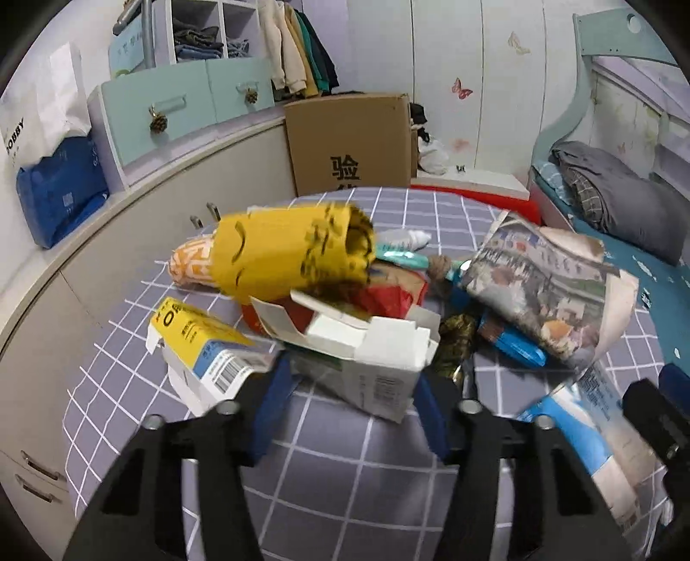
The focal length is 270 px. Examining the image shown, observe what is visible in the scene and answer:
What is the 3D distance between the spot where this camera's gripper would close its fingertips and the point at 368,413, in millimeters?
38

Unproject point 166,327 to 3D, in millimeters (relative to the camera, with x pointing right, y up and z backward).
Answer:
(-114, -25, -137)

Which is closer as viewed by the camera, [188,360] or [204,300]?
[188,360]

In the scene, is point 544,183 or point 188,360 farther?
point 544,183

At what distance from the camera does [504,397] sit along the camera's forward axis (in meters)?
0.132

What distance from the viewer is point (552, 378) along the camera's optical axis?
133 mm

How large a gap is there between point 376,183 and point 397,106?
31.3 cm

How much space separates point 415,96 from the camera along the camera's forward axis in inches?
46.74

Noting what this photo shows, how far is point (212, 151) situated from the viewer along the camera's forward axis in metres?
0.572

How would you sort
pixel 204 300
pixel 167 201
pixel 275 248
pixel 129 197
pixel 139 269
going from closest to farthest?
pixel 275 248 → pixel 204 300 → pixel 129 197 → pixel 139 269 → pixel 167 201

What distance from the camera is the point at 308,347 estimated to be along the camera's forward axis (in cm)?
11.2

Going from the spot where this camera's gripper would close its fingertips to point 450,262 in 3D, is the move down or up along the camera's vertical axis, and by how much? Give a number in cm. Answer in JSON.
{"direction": "up", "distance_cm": 5.3}

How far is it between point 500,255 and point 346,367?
0.413 feet

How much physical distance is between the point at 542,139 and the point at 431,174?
80.7cm

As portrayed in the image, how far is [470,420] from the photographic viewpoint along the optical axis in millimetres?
66

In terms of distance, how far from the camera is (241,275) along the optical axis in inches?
5.06

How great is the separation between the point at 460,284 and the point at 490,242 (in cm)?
4.4

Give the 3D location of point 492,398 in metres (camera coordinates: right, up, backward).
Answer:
(0.088, -0.066, -0.133)

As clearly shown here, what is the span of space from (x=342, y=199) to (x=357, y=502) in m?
0.334

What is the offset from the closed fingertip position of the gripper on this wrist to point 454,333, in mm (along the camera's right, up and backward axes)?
(65, 8, -20)

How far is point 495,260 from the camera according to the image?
0.154 meters

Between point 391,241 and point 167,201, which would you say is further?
point 167,201

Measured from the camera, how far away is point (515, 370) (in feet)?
0.472

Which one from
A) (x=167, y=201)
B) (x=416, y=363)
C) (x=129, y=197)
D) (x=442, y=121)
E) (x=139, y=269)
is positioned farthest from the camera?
(x=442, y=121)

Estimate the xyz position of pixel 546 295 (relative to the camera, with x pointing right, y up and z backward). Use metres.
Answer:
(0.128, -0.005, -0.136)

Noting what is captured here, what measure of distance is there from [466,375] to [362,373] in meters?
0.081

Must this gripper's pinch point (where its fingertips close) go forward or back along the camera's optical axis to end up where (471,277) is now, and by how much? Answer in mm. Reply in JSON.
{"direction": "forward", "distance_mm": 21}
